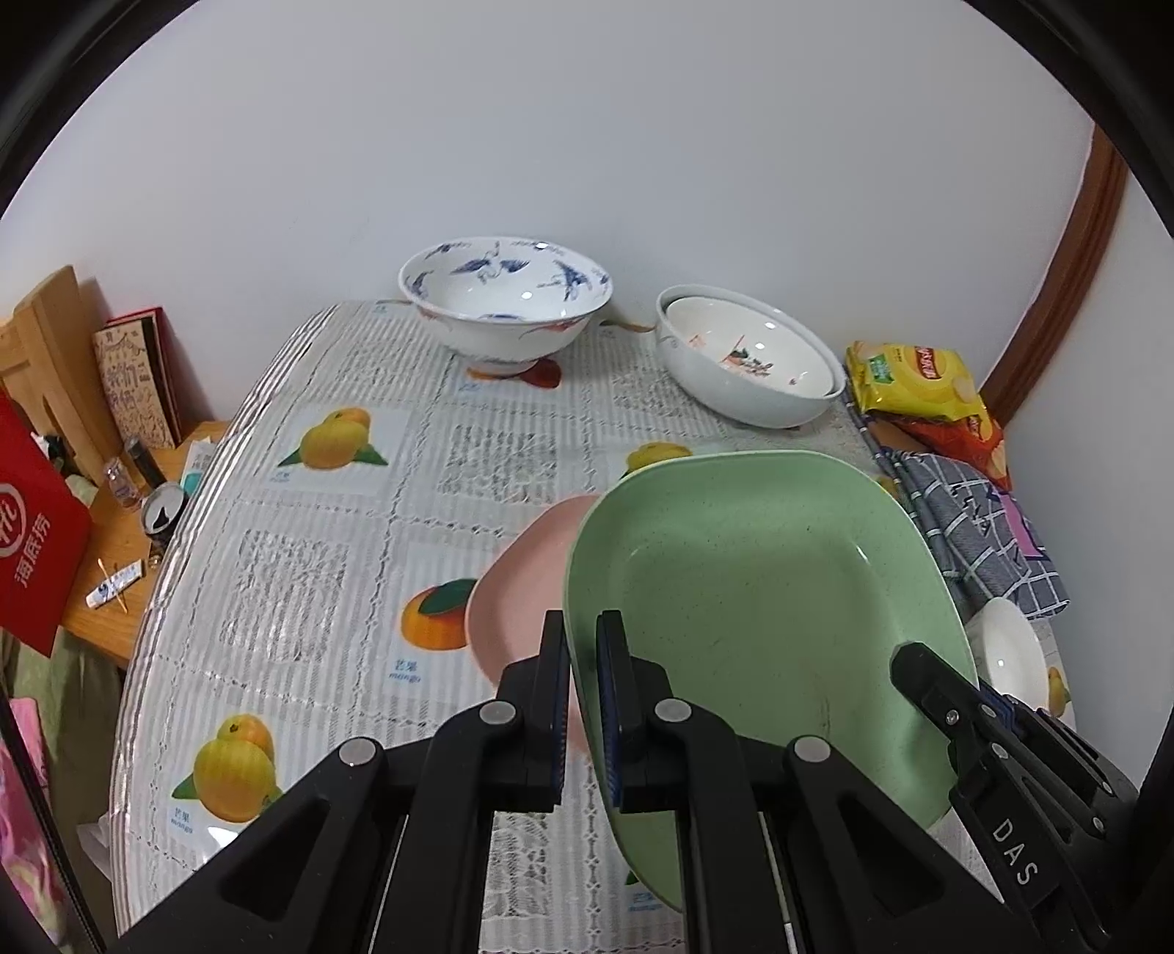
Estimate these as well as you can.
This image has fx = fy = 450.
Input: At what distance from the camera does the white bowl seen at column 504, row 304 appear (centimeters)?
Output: 41.2 cm.
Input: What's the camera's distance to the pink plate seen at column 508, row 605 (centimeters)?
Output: 24.1 cm.
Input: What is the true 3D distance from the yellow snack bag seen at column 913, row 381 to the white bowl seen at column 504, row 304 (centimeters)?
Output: 46.2 cm.
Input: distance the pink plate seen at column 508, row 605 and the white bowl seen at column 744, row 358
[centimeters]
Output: 37.2 cm.
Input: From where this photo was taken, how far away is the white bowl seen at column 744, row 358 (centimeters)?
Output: 45.0 cm.
